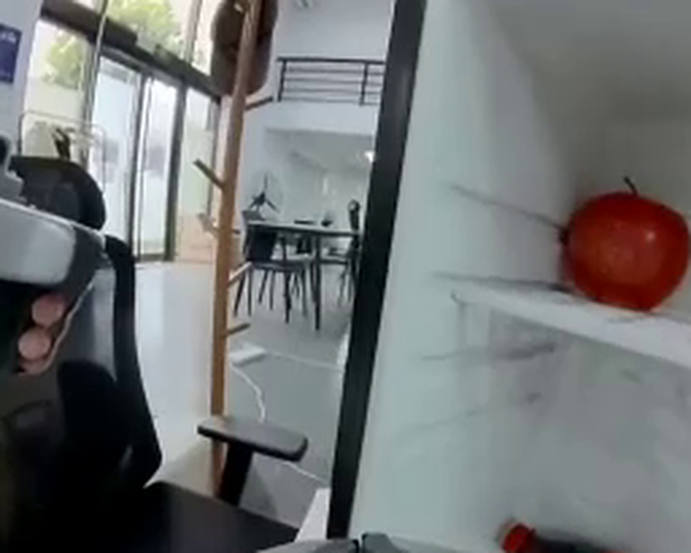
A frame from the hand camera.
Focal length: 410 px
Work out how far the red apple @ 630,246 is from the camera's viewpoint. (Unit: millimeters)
217 mm

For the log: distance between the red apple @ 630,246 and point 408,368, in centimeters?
15.9 cm

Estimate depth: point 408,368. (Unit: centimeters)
18.6 cm

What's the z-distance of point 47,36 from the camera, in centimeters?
283.1 cm

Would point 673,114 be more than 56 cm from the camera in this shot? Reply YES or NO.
NO

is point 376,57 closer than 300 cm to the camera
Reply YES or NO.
NO

